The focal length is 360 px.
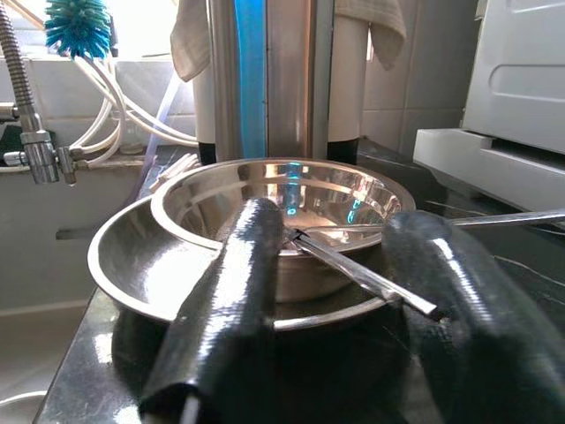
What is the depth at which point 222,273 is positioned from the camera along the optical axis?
0.07 metres

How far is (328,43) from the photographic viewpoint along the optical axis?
299 mm

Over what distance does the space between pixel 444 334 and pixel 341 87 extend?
393 millimetres

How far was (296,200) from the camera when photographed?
0.24m

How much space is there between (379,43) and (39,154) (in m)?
0.40

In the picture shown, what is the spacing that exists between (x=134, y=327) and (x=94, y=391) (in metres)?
0.04

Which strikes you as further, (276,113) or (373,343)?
(276,113)

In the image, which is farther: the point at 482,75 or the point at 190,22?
the point at 482,75

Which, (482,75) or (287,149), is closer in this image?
(287,149)

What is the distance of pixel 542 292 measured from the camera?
0.678ft

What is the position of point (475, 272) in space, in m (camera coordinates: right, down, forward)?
(0.035, 0.012, 0.065)

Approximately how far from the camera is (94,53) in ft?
1.17

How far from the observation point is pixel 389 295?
79 millimetres

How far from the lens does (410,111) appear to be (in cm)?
63.6

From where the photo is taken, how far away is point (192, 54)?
377 mm

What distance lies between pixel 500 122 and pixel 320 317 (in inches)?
15.23

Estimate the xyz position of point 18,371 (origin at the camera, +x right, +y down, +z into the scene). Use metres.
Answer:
(-0.336, 0.210, 0.439)

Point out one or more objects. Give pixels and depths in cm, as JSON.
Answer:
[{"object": "steel bowl", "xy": [282, 199], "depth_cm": 24.3}, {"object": "wider steel plate", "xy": [123, 275], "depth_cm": 18.6}]
